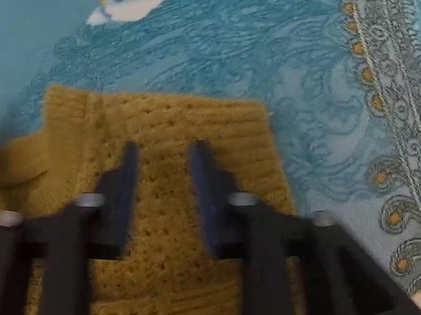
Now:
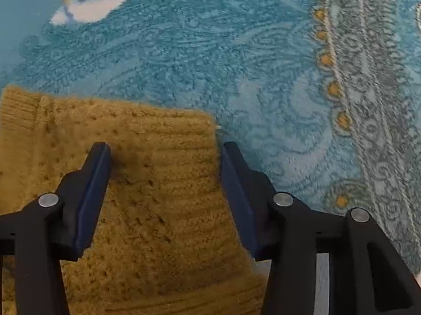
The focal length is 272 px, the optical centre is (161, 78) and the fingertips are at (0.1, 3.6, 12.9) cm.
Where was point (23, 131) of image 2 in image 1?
[71, 128]
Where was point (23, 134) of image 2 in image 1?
[71, 131]
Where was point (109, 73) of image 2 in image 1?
[155, 69]
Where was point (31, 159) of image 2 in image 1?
[81, 156]
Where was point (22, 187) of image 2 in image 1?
[70, 185]
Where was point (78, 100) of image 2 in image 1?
[129, 95]
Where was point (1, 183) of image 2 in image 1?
[46, 183]
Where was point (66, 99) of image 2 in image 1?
[115, 95]
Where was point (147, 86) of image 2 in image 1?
[196, 80]
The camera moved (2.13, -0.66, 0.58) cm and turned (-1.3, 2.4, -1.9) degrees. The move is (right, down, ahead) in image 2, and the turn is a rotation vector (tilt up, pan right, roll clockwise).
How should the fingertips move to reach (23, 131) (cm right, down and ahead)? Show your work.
Match in image 1: (71, 128)
Lens distortion: too large to triangulate
Depth ≈ 14.3 cm
Right of the camera ≈ -8.2 cm
Down from the camera ≈ 3.1 cm
Offset = (right, down, depth) - fingertips = (-8.2, 3.1, 14.3) - (0.1, 3.6, 12.9) = (-8.3, -0.5, 1.4) cm
Would the fingertips close on that exact spot? no
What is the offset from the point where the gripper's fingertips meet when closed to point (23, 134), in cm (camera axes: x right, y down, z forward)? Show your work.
Match in image 1: (71, 131)
Lens distortion: too large to triangulate
Depth ≈ 14.2 cm
Right of the camera ≈ -8.1 cm
Down from the camera ≈ 3.3 cm
Offset = (right, down, depth) - fingertips = (-8.1, 3.3, 14.2) - (0.1, 3.6, 12.9) = (-8.2, -0.3, 1.3) cm
Would the fingertips close on that exact spot? no
